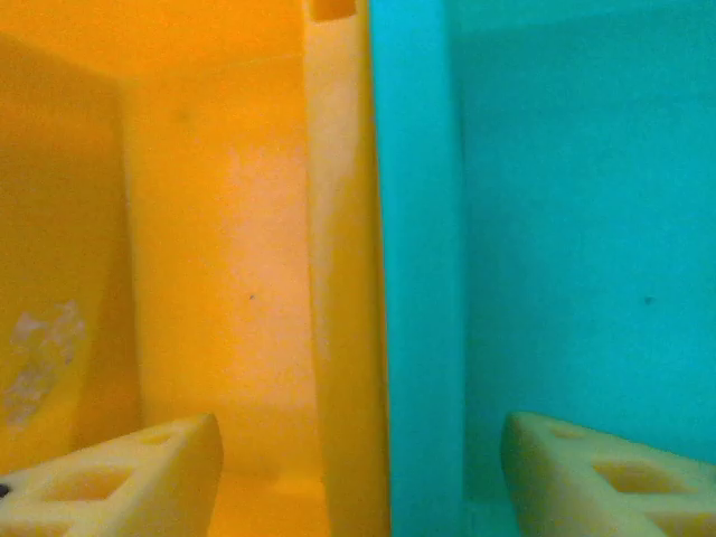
What distance is there between point <185, 493> and the shared wall at pixel <375, 269> in centimeters?
4.8
What distance is there between point <158, 93> and the yellow-orange bin at pixel <213, 257> in centimeters?
6.2
What distance is there between point <189, 171> and the green bin at pixel <582, 224> in centimeters?
12.8
What distance is there between point <642, 254> and point <670, 225> in centimeters?
1.0
What distance is there between point <568, 253> and point <38, 205> in centimeters?
15.6
